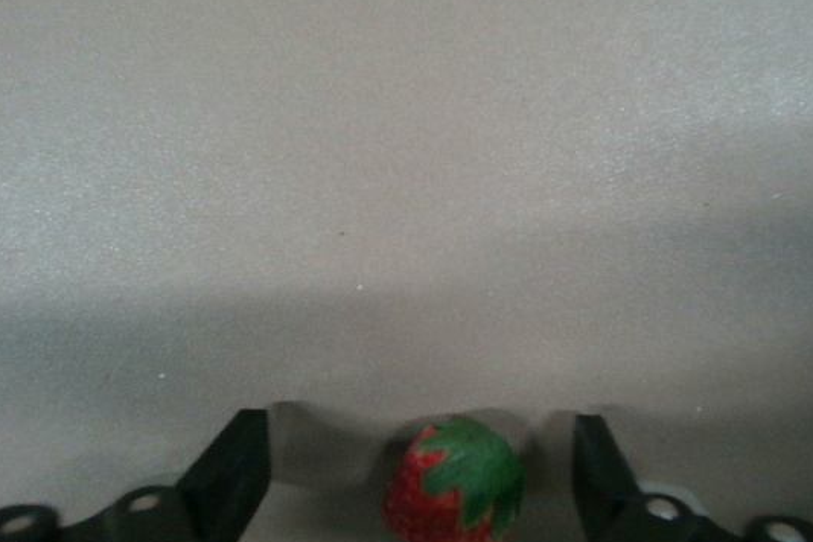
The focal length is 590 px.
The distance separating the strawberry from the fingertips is 1.4 inches.
